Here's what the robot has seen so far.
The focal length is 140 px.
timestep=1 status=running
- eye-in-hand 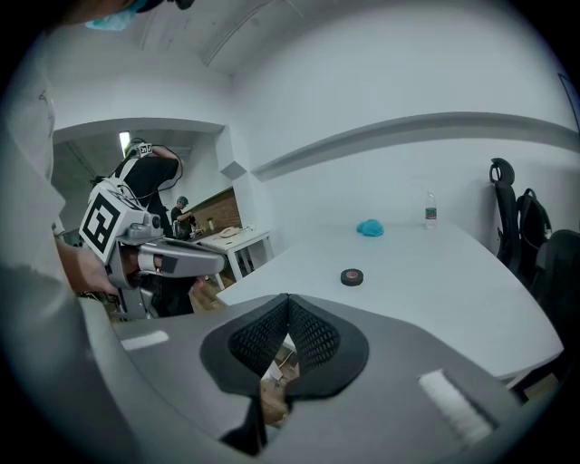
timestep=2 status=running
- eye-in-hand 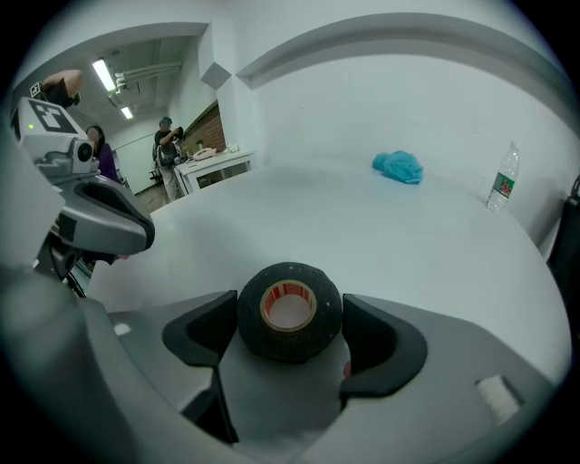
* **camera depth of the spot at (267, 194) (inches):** 11.2
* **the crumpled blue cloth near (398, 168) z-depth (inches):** 11.9
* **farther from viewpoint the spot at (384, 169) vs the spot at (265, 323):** spot at (384, 169)
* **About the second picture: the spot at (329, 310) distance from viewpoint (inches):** 3.4
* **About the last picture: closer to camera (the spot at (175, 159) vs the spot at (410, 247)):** spot at (410, 247)
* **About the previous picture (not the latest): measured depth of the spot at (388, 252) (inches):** 20.2
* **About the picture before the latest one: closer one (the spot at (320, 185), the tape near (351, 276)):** tape near (351, 276)
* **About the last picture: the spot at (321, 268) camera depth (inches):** 5.1
